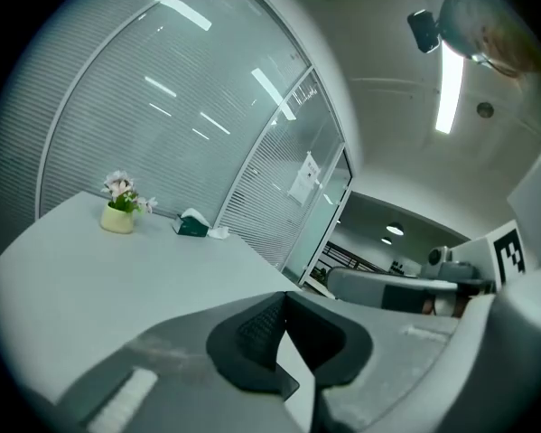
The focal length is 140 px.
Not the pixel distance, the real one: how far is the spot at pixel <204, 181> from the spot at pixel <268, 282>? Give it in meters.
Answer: Roughly 0.637 meters.
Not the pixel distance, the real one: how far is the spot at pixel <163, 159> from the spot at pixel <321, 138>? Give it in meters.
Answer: Roughly 1.332 meters.
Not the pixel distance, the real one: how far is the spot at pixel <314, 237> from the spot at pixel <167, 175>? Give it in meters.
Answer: Roughly 1.944 meters.
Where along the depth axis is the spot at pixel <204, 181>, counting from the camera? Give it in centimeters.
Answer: It's 73.7 centimeters away.
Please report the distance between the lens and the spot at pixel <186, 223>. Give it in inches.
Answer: It's about 22.3 inches away.
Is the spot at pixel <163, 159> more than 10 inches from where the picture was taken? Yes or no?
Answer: Yes.
